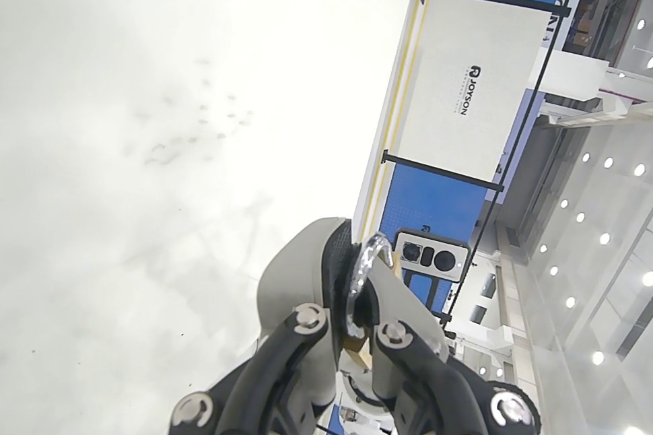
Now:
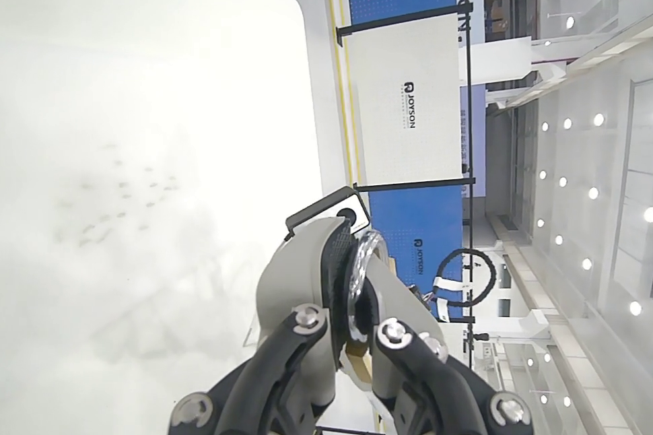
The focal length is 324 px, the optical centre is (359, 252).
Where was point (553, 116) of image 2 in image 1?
[598, 150]
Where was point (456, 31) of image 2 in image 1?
[544, 31]
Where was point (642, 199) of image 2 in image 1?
[647, 261]
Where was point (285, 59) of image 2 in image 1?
[387, 11]
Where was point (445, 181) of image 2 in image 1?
[472, 179]
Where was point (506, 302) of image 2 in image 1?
[482, 310]
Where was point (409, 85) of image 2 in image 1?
[475, 70]
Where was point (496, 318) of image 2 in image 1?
[468, 321]
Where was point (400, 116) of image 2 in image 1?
[454, 99]
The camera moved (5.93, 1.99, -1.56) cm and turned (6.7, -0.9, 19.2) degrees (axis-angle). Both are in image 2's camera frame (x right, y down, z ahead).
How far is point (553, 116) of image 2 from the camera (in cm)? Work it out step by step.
Same point in image 1: (598, 150)
Lens distortion: too large to triangulate
Depth ≈ 603.1 cm
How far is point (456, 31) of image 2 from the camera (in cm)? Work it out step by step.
Same point in image 1: (544, 31)
Lens distortion: too large to triangulate
Depth ≈ 267.1 cm
